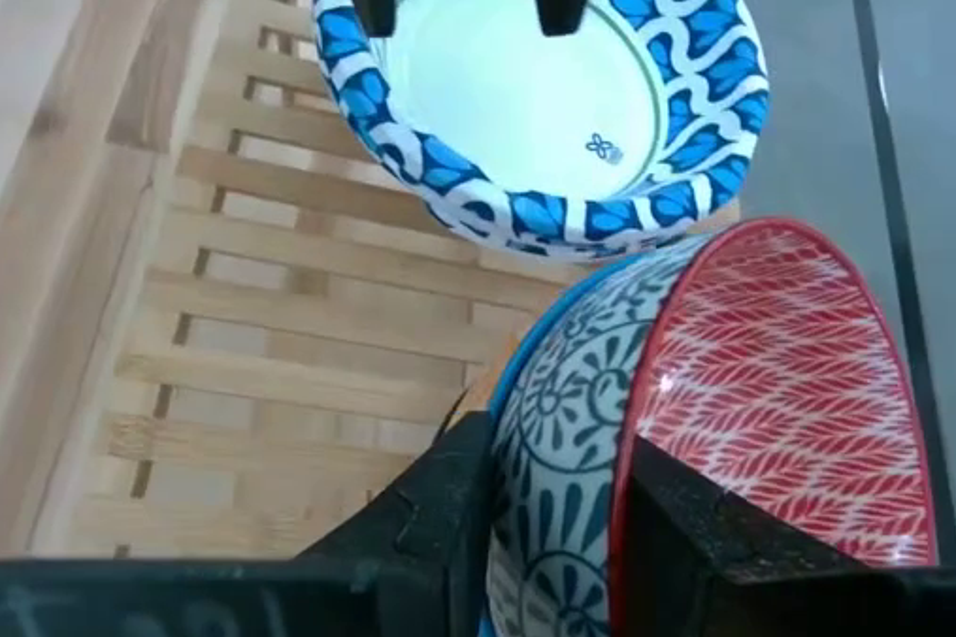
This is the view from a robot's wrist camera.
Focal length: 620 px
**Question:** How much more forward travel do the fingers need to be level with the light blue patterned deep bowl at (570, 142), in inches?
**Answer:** The light blue patterned deep bowl at (570, 142) is 7.5 inches ahead.

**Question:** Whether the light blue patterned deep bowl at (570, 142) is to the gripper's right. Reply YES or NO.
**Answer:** YES

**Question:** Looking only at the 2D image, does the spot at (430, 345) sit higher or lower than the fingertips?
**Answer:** The spot at (430, 345) is higher in the 2D image.

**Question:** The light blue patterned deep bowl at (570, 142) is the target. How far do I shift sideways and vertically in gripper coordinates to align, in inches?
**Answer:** The sideways and vertical offset from the gripper's axis to the light blue patterned deep bowl at (570, 142) is 1.1 inches right and 1.6 inches up.

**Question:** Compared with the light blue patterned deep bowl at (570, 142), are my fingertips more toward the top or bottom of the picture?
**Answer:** The fingertips are closer to the bottom edge than the light blue patterned deep bowl at (570, 142).

